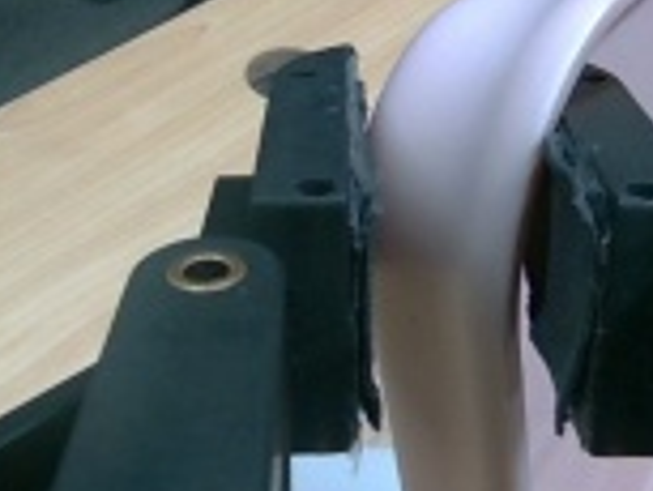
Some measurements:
**Guess how far pixel (433, 249) is from the lens. Report lengths in mm. A rough figure will do. Reply in plain English.**
In this image, the depth of pixel (433, 249) is roughly 96 mm.

**Guess how far pixel (437, 458) is from the lens. Report lengths in mm. A rough figure will do. Reply in plain English.**
In this image, the depth of pixel (437, 458) is roughly 111 mm.

**Guess how far pixel (437, 403) is from the lens. Report lengths in mm. A rough figure will do. Reply in plain English.**
In this image, the depth of pixel (437, 403) is roughly 105 mm.

